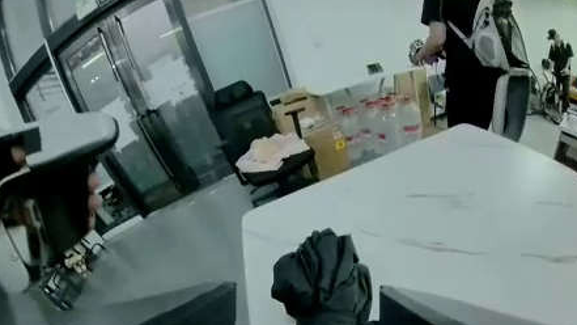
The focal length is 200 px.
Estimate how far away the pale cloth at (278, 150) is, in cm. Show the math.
Actual size ≈ 51.2 cm
Edges: (237, 162), (305, 144)
Size in pixels = sqrt((305 - 237)^2 + (162 - 144)^2) = 70 px
Distance from the camera = focal length * actual size / size in pixels = 200 * 51.2 / 70 = 146.3 cm
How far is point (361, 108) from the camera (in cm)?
189.7
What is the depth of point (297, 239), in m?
0.334
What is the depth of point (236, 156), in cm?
160.2
